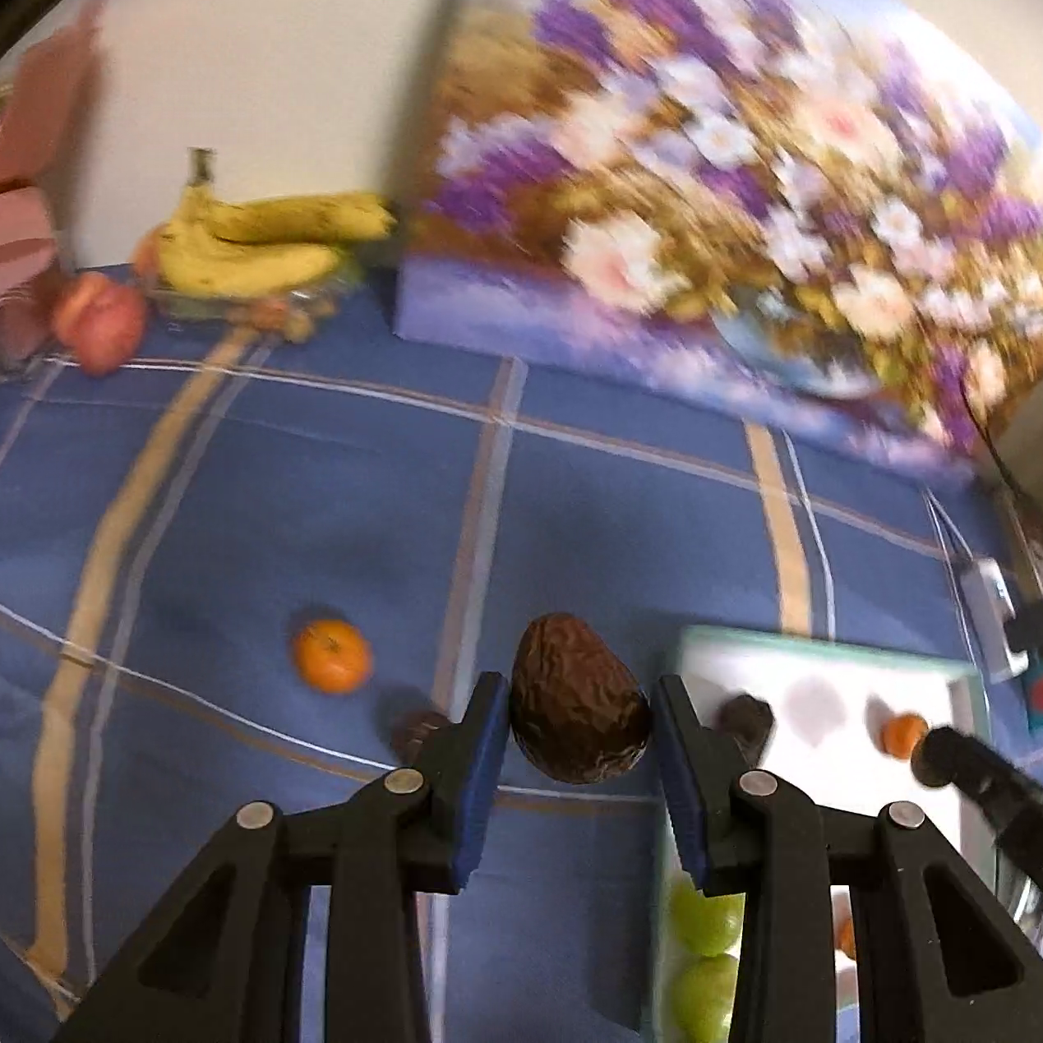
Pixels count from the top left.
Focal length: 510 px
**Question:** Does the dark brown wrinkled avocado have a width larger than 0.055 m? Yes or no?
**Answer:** no

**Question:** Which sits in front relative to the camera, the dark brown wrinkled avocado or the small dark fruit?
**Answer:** the dark brown wrinkled avocado

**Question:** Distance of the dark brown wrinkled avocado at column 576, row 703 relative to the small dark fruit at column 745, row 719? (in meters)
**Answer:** approximately 0.161 m

